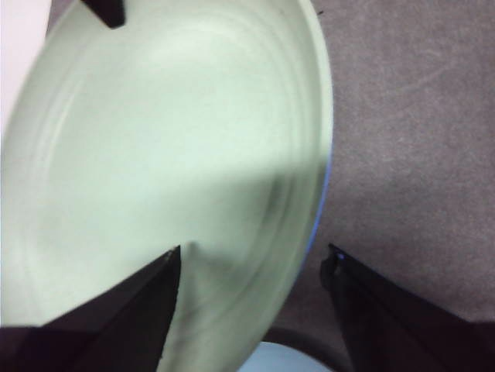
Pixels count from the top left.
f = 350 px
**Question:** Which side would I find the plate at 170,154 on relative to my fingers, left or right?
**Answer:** left

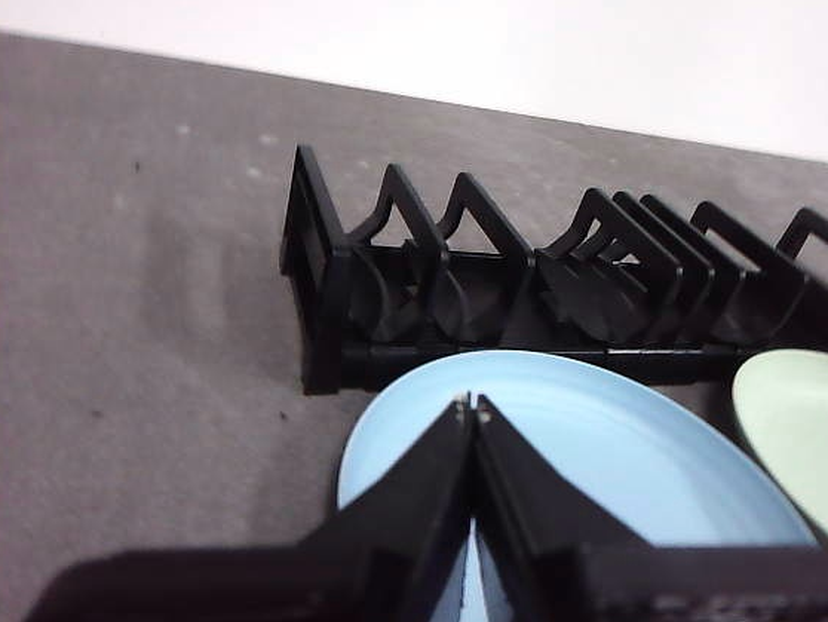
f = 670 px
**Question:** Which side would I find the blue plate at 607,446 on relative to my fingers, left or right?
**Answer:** right

